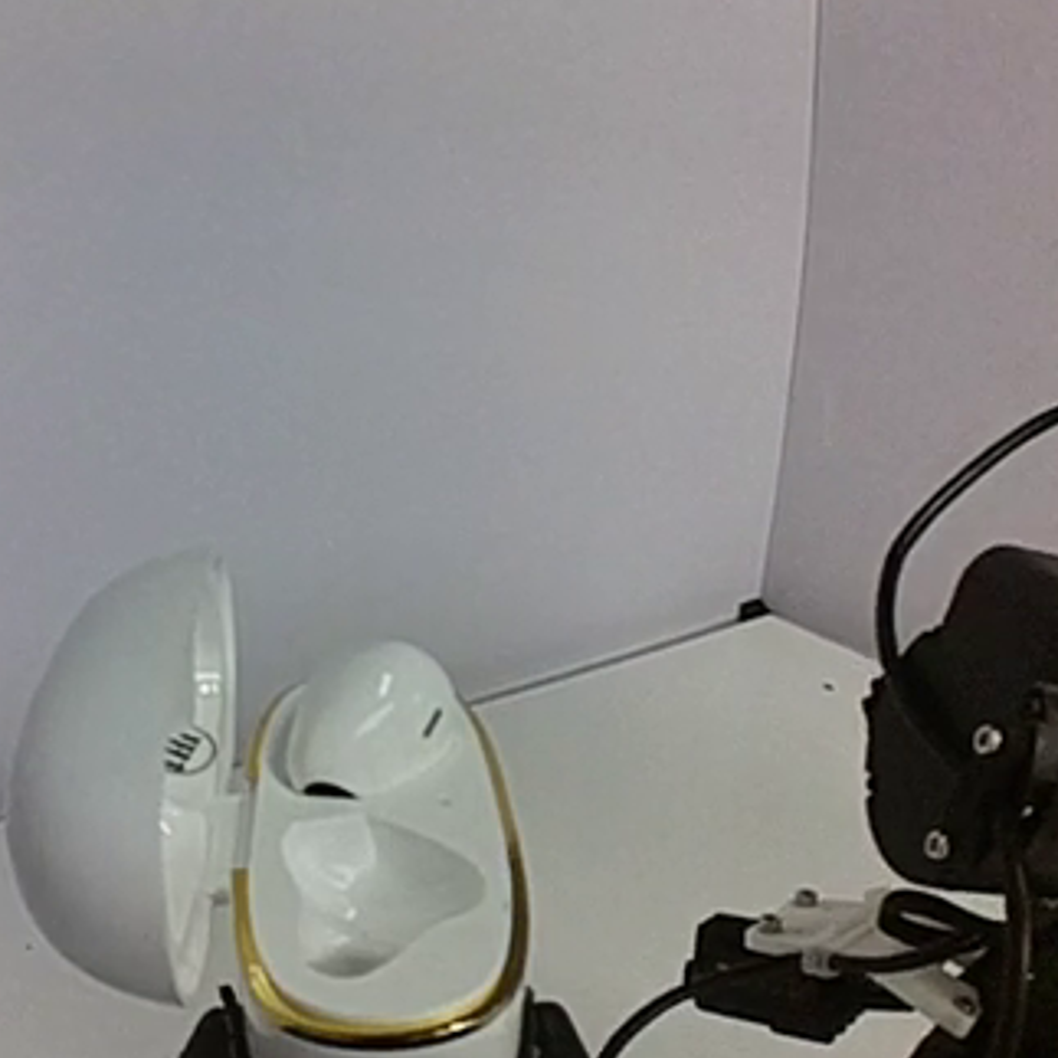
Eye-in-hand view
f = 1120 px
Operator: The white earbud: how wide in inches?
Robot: 0.6 inches
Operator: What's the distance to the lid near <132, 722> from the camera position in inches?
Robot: 3.4 inches
